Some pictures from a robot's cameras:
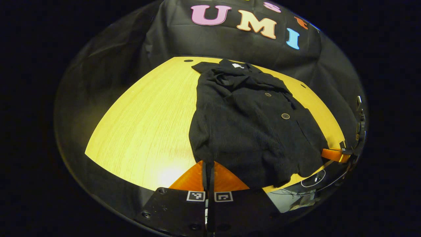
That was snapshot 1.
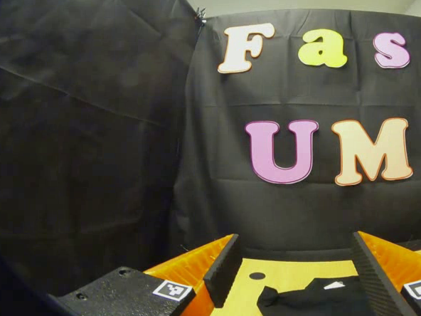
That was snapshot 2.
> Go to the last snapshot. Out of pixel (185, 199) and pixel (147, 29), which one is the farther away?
pixel (185, 199)
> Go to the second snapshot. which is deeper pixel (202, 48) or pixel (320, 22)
pixel (202, 48)
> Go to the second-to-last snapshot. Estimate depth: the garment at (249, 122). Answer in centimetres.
17.8 centimeters
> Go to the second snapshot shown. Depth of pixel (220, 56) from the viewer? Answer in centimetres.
103.4 centimeters
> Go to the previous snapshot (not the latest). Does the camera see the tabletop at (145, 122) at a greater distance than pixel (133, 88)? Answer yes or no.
no
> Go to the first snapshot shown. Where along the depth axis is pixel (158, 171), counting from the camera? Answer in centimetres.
12.0 centimeters
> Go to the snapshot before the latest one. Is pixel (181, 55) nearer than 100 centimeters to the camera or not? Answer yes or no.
yes
